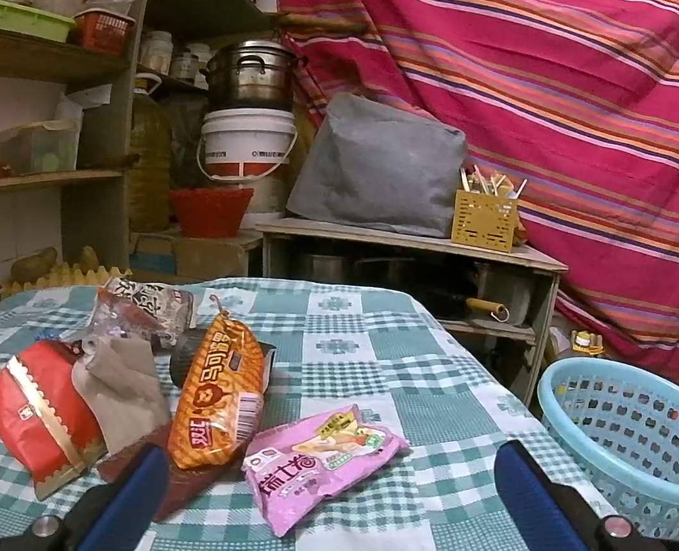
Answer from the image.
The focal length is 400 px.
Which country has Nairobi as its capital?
Kenya
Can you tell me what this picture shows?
A gripper reaches over a table with a checked cloth and several snack packets, with cluttered shelves, a striped hanging cloth and a plastic basket around it.
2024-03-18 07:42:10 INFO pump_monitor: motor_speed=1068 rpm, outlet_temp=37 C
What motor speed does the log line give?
The motor speed is 1068 rpm.
what is distance of the surface at (471,114) to the camera
Give it in centimetres. A rough figure will do.
Roughly 114 cm.
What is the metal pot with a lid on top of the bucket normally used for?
Cooking food
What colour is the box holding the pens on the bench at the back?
The box is yellow.
